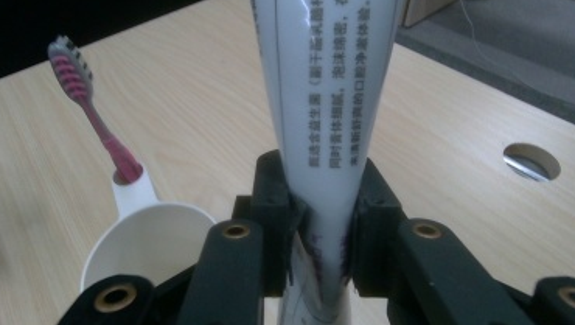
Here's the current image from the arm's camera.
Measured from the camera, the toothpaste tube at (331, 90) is 7 cm away.
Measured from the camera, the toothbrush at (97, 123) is 18 cm away.
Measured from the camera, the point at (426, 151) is 35 cm away.
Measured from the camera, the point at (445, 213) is 30 cm away.
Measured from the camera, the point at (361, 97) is 7 cm away.
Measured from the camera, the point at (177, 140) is 37 cm away.
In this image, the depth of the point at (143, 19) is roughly 61 cm.
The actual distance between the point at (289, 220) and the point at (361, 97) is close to 3 cm.
